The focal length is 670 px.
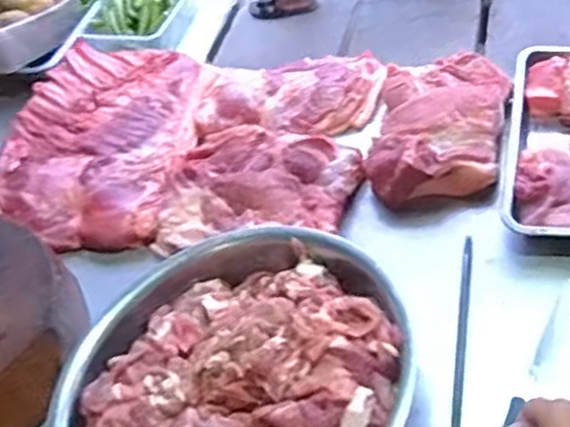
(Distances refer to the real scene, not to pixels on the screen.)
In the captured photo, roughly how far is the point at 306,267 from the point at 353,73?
41.0 cm

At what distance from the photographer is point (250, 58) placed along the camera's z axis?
9.252 feet

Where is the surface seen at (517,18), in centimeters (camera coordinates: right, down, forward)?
(88.8, -75.8, 244.9)

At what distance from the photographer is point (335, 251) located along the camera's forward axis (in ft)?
2.757

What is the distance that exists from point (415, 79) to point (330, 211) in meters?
0.274

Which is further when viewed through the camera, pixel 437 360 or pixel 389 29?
pixel 389 29

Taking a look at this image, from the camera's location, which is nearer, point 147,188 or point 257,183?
point 257,183

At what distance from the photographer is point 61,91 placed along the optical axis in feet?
4.132

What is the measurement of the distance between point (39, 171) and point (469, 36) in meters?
1.777

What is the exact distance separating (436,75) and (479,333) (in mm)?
429

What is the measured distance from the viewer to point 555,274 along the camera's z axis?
0.855m

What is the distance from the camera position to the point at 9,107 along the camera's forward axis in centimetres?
136.3

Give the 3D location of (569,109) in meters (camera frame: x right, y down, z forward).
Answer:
(0.435, -0.160, 0.967)

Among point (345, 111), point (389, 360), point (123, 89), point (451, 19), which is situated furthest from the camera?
point (451, 19)

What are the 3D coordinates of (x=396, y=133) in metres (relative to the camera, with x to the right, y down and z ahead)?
(0.168, -0.118, 0.998)

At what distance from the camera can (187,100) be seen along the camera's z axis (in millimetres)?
1188

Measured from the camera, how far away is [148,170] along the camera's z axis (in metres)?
1.115

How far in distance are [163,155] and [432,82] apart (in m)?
0.432

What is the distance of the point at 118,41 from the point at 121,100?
15.8 cm

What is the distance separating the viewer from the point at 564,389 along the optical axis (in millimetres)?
788

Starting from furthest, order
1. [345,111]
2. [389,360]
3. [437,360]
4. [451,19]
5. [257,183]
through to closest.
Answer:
1. [451,19]
2. [345,111]
3. [257,183]
4. [437,360]
5. [389,360]

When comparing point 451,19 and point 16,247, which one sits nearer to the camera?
point 16,247

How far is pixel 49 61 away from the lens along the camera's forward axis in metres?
1.330
